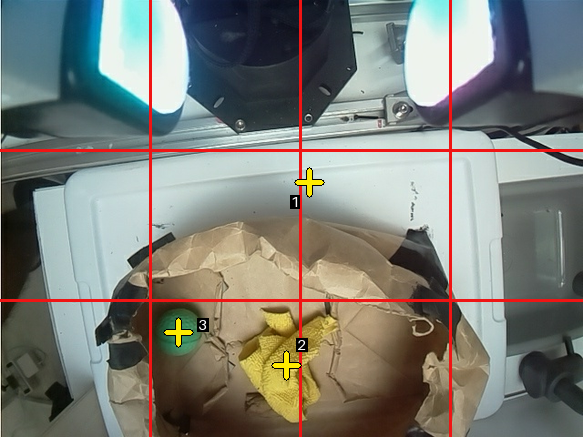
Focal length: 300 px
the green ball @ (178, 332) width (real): 0.039 metres.
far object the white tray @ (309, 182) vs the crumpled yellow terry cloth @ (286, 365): The white tray.
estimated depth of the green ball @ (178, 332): 0.251 metres.
